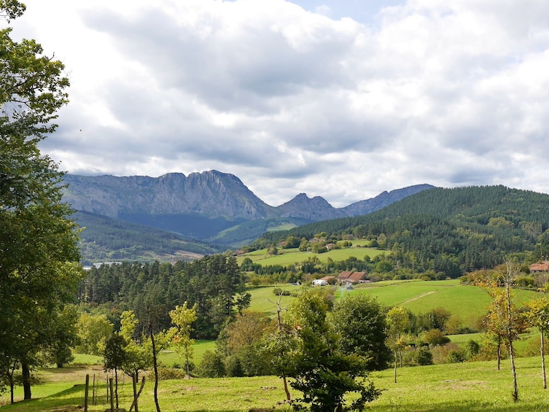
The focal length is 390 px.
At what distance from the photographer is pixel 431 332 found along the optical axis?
73.8m

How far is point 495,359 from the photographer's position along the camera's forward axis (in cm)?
4875

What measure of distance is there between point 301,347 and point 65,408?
69.9 ft

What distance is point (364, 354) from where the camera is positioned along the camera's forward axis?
4043cm

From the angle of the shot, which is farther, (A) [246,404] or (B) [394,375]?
(B) [394,375]

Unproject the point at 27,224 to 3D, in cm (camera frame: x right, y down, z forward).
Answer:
(-1048, 81, 1769)

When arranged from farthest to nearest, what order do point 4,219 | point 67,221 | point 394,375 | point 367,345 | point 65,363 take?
point 65,363 > point 367,345 > point 394,375 > point 67,221 > point 4,219

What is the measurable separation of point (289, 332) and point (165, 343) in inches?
1410

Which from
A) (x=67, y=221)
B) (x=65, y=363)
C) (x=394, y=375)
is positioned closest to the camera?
(x=67, y=221)

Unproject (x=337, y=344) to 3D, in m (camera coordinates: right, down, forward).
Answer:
(2.52, 5.40, 15.19)

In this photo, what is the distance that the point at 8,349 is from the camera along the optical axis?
19524 mm

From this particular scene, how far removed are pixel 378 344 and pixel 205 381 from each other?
18.9m

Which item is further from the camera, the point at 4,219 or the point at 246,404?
the point at 246,404

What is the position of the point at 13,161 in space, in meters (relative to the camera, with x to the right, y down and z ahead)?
(-9.44, -1.62, 15.12)

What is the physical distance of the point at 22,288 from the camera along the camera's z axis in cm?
1893

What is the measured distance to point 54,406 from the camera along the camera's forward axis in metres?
29.2

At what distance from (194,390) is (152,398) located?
3.88 meters

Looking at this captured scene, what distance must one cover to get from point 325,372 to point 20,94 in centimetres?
1738

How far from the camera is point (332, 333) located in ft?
50.6

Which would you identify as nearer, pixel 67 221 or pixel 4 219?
pixel 4 219

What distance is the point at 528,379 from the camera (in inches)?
962

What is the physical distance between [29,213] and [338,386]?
1500 cm

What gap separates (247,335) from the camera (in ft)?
210
